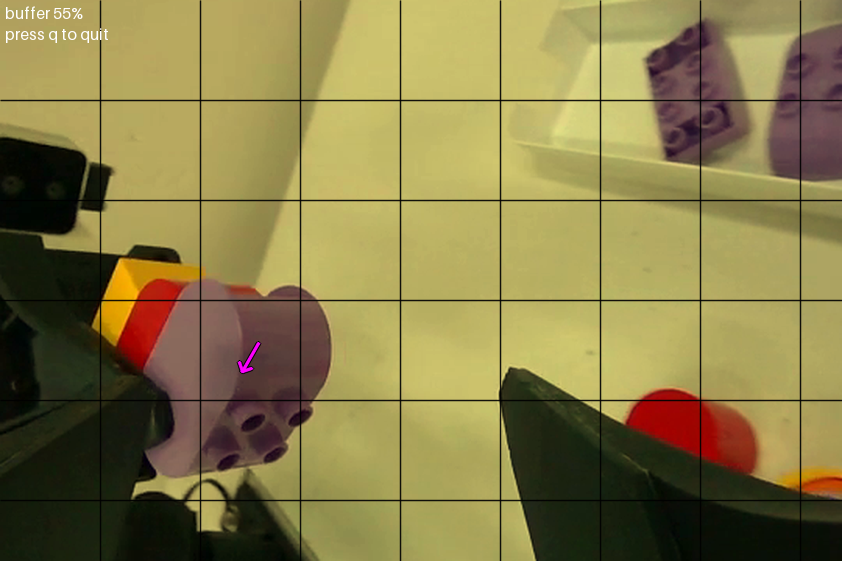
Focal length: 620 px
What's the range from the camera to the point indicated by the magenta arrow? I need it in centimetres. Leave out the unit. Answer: 15.6
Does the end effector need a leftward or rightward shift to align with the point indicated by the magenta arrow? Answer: left
